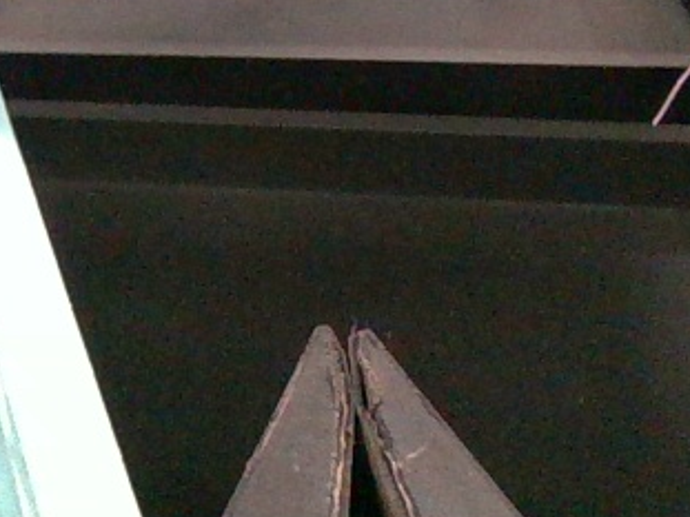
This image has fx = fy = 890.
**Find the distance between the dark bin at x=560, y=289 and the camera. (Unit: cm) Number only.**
72.5

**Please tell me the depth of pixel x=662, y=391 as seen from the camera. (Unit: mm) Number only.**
651

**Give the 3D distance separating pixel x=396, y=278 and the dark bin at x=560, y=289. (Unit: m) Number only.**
0.130

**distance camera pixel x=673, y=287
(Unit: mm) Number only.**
733

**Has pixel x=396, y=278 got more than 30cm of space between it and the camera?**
yes

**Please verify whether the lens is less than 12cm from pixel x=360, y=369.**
yes

